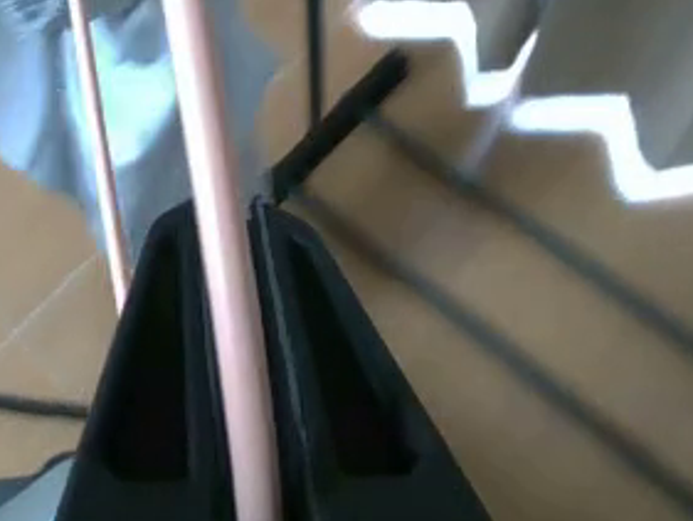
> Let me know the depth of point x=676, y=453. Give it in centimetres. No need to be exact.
approximately 100 centimetres
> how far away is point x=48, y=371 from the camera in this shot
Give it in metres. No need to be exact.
approximately 1.06 metres
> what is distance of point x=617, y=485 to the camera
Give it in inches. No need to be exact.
approximately 39 inches
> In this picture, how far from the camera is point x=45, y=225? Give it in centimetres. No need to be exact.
approximately 112 centimetres
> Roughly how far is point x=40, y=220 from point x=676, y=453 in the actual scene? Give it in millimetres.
approximately 865 millimetres
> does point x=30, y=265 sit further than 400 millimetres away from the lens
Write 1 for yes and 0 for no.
1
